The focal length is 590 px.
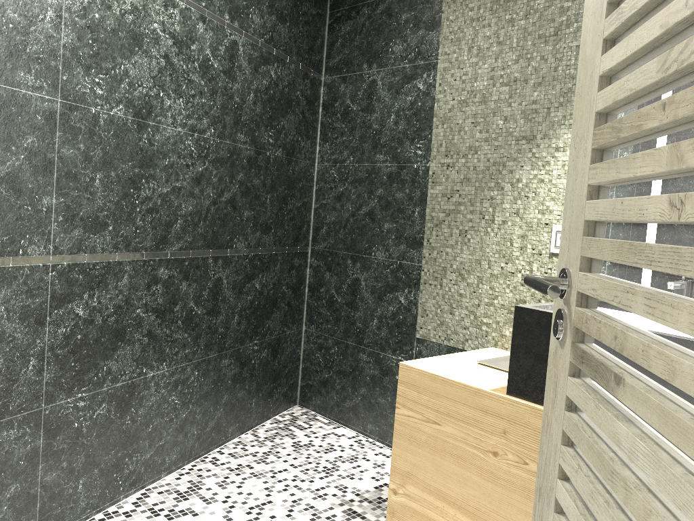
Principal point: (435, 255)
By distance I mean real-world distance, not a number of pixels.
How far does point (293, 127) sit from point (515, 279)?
1.71m

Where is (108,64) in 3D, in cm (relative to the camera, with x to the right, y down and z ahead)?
(-124, -73, 226)

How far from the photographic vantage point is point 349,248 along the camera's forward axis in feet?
12.1

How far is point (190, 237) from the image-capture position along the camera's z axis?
280 cm

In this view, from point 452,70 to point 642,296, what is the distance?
2.55 meters

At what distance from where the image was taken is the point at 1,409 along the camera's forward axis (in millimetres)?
1983

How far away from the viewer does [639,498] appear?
774mm

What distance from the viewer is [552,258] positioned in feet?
8.88

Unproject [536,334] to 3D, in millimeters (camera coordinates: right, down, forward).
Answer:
(346, 268, 2038)

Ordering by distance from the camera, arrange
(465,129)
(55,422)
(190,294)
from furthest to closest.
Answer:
(465,129) → (190,294) → (55,422)

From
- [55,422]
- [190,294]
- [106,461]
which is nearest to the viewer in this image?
[55,422]

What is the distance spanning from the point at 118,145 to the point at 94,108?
17 cm

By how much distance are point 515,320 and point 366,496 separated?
4.27ft

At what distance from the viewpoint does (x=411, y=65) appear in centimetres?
334

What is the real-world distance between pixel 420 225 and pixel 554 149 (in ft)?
2.96

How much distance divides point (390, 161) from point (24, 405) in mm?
2103

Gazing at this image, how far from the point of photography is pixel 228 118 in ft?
9.81

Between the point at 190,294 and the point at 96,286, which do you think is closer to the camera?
the point at 96,286

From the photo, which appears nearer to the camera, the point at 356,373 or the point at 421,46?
the point at 421,46

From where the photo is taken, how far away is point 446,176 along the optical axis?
10.3 ft

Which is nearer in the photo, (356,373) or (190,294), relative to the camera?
(190,294)

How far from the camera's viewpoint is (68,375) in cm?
222

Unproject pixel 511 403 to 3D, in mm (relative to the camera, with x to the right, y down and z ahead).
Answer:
(264, 518, 2074)
